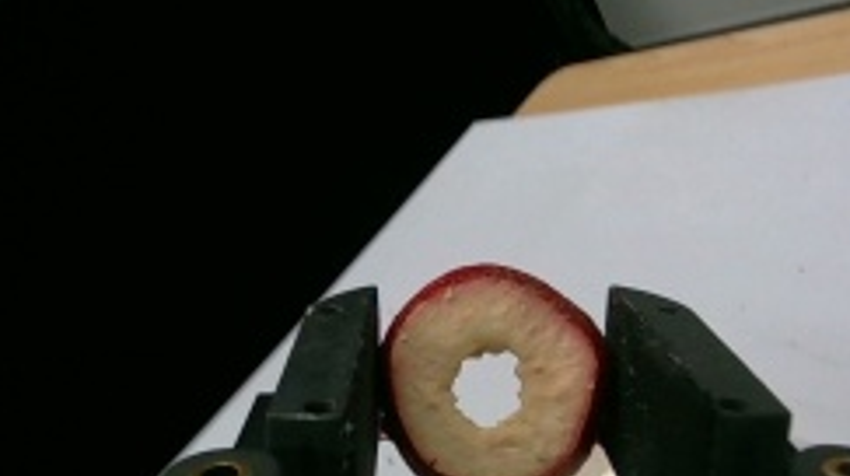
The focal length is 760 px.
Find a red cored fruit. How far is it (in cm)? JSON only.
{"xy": [484, 309], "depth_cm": 8.0}
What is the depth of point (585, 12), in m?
1.57
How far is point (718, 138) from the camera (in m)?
0.42
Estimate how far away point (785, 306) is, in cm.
30.8
